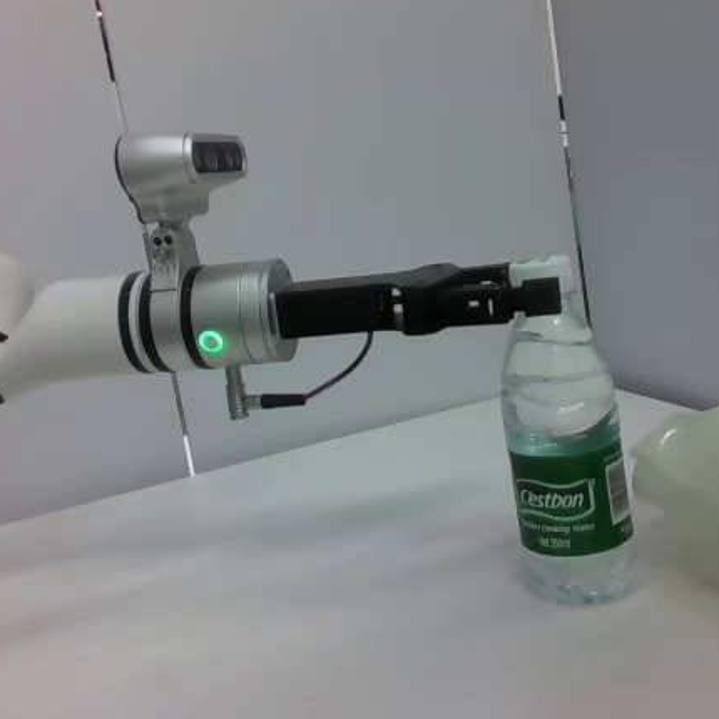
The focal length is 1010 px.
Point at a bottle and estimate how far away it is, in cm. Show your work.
Pixel: (557, 400)
Edge pixels: (542, 257), (583, 603)
Size in the image = √((583 − 542)² + (603 − 257)²) = 348 px
Real size ≈ 17.8 cm
Distance from the camera = focal length × real size ÷ size in the image = 1010 × 17.8 ÷ 348 = 51.7 cm
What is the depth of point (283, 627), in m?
0.551
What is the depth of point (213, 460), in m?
0.903
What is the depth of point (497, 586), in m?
0.561
